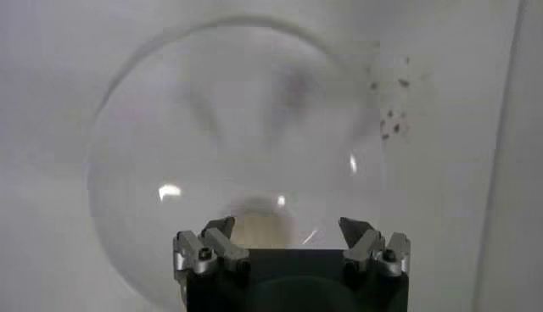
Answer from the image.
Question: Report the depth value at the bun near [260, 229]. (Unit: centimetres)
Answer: around 32.5cm

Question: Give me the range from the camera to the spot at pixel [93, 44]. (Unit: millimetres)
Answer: around 281mm

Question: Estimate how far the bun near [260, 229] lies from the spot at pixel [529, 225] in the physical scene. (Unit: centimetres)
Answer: around 32.3cm

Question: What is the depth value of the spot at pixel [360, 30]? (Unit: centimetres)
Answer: around 32.8cm

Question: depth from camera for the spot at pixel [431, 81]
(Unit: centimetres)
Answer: around 34.9cm

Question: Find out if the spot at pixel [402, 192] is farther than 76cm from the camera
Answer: nope

